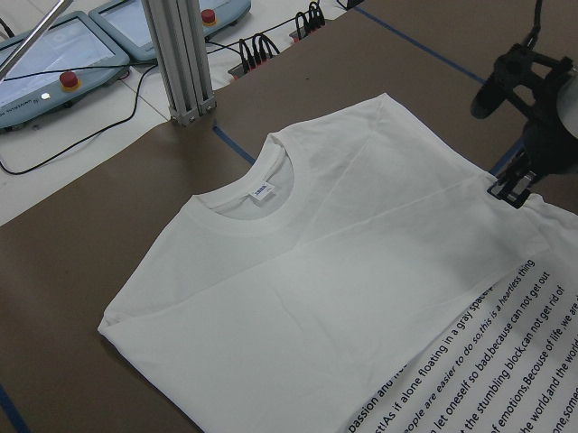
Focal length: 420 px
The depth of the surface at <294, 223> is 550 millimetres.
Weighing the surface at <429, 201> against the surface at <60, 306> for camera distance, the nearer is the surface at <60, 306>.
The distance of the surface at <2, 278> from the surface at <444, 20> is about 838 millimetres.
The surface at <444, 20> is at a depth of 800 millimetres.
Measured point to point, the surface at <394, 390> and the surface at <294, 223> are 230 millimetres apart.
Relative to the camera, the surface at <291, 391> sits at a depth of 438 millimetres.
